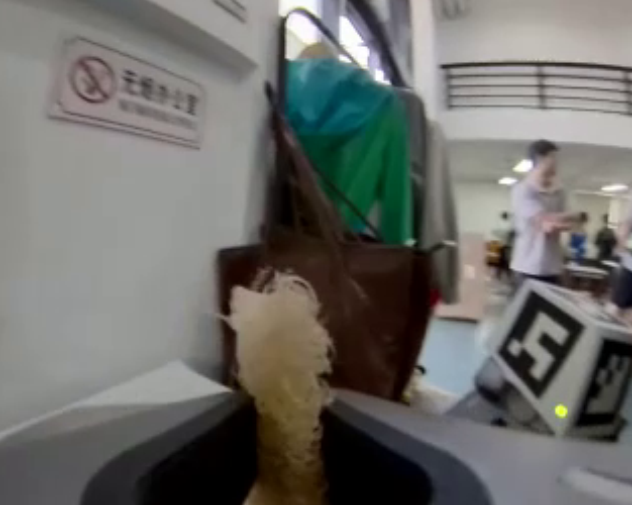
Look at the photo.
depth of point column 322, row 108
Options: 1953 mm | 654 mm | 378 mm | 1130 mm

654 mm

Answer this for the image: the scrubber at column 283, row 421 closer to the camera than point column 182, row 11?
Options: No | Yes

Yes

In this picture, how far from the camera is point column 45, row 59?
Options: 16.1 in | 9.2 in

9.2 in

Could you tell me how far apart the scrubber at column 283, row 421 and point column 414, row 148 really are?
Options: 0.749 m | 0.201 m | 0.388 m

0.749 m

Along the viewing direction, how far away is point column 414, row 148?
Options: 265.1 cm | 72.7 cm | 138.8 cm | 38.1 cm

72.7 cm

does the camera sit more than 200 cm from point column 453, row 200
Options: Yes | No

No

